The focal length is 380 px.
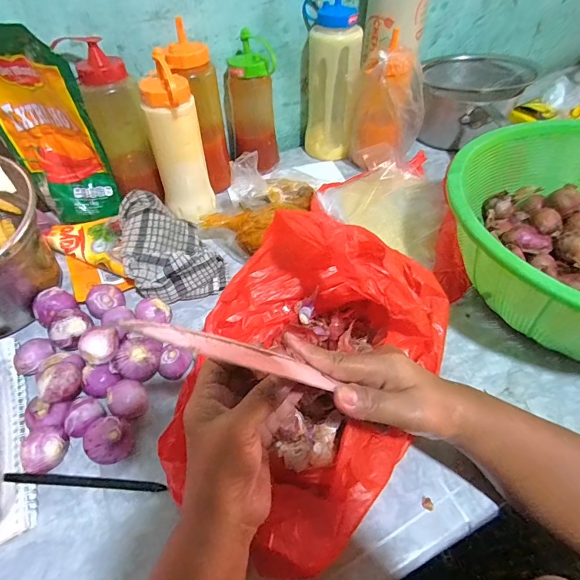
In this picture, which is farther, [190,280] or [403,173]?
[403,173]

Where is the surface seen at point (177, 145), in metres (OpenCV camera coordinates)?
(-0.147, -0.189, 0.498)

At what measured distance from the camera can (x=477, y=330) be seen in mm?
456

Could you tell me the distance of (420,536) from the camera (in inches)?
12.51

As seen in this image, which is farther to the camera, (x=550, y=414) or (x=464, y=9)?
(x=464, y=9)

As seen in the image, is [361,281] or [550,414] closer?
[361,281]

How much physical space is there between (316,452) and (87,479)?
204 millimetres

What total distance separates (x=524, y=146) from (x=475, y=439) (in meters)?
0.435

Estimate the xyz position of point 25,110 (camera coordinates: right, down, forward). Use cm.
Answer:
(-34.7, -23.5, 50.2)

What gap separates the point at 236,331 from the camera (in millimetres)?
403

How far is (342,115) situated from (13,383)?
23.55 inches

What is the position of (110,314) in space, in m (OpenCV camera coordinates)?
(-0.208, 0.028, 0.444)

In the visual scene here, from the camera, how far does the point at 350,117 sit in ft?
2.099

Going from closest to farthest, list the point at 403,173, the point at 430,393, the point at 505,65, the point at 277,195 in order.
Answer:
the point at 430,393 < the point at 277,195 < the point at 403,173 < the point at 505,65

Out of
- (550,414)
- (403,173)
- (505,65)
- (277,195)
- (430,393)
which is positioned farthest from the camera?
(505,65)

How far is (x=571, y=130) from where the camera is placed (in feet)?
1.687

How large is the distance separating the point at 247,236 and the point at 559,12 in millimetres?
905

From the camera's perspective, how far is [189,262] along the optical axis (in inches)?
18.75

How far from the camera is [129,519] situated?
0.326 meters

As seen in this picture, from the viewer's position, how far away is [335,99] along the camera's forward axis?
0.632 meters

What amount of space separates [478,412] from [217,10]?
23.57 inches

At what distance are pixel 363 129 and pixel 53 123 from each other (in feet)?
1.493

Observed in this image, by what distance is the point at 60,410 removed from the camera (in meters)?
0.367
